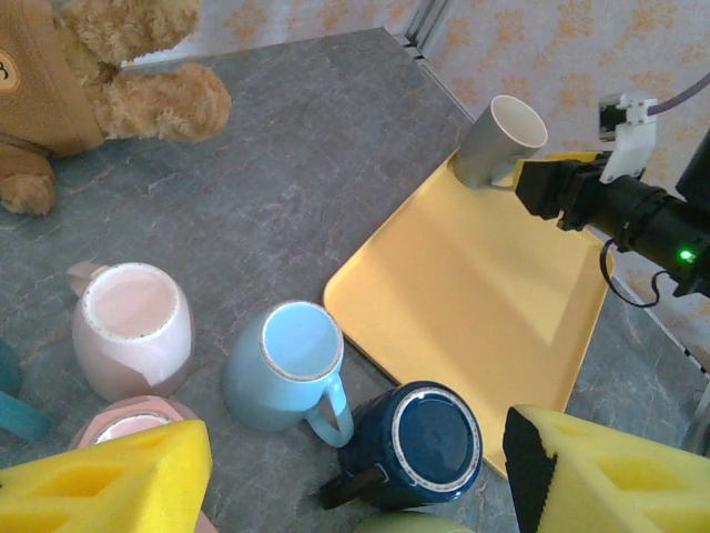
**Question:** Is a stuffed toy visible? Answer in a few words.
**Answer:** Yes, at the top left

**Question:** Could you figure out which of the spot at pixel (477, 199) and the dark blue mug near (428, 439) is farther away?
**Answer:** the spot at pixel (477, 199)

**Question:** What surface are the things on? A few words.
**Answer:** A grey, marble-patterned tabletop

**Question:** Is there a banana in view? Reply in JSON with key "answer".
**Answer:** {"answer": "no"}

